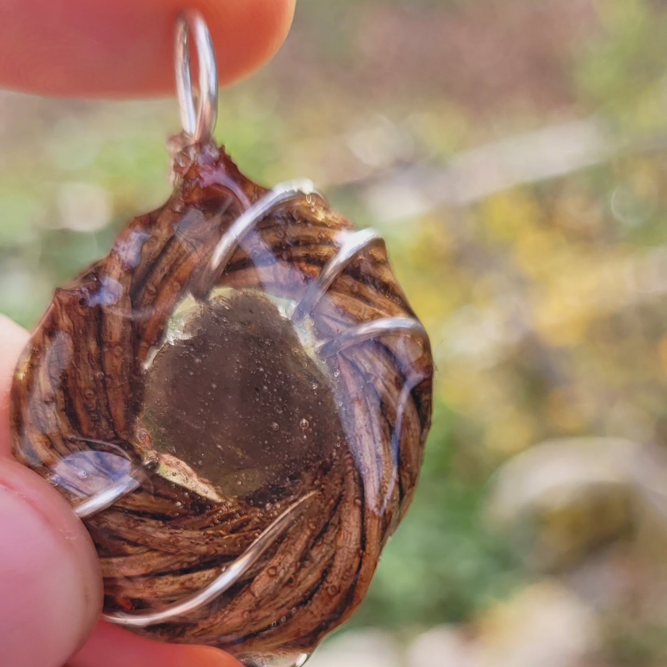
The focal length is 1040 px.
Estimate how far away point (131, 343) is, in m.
0.063
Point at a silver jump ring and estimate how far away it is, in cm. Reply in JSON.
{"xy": [208, 77], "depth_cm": 6.8}
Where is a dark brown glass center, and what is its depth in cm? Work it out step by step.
Position in the image: (242, 398)
Endpoints: (188, 320), (298, 478)
Span in pixels = sqrt((298 - 188)**2 + (478 - 320)**2) = 193 px
Actual span ~ 1.2 cm
Distance = focal length * actual span / span in pixels = 1040 * 1.2 / 193 = 6.5 cm
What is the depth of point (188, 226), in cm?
6.4
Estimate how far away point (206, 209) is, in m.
0.064
